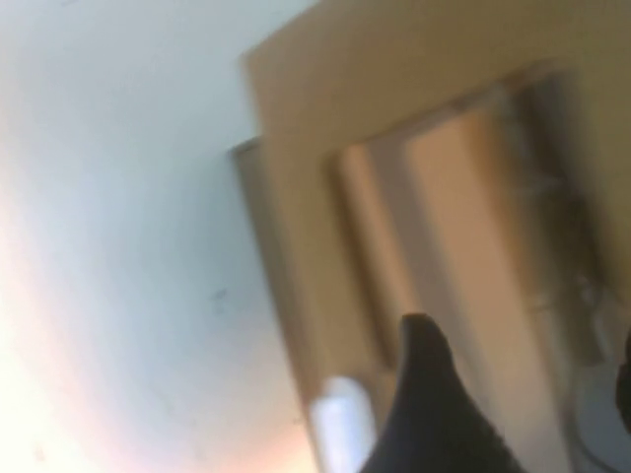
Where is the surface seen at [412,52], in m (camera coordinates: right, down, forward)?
(0.026, -0.048, 0.149)

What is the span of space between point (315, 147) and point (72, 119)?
0.616 ft

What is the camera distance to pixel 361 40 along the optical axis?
15.7 centimetres

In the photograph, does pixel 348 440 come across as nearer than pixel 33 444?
Yes

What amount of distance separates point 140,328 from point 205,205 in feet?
0.313

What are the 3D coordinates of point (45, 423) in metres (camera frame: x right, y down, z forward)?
(-0.112, 0.077, 0.258)

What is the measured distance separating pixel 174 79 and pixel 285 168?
8.84 inches

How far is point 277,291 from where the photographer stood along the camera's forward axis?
0.402 metres

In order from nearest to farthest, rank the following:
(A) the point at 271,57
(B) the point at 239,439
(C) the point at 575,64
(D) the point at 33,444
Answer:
(C) the point at 575,64
(A) the point at 271,57
(D) the point at 33,444
(B) the point at 239,439

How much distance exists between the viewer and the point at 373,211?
6.93 inches

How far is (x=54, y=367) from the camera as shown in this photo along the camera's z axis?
0.268 metres

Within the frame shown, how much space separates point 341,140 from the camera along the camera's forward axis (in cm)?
16.8

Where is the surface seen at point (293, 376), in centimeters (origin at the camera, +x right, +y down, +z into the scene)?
(-1.0, 9.0, 40.1)

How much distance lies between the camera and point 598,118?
126 mm

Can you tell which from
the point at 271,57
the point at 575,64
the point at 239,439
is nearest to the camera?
the point at 575,64

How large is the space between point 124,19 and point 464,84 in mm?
275

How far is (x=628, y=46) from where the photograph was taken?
12.0 cm

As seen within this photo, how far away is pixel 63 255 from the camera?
0.287 meters

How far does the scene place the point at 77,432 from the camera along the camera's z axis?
0.880 feet

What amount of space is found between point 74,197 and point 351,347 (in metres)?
0.184

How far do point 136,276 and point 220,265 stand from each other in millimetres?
65

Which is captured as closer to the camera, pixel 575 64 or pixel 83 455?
pixel 575 64

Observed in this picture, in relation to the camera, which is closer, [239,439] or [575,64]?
[575,64]
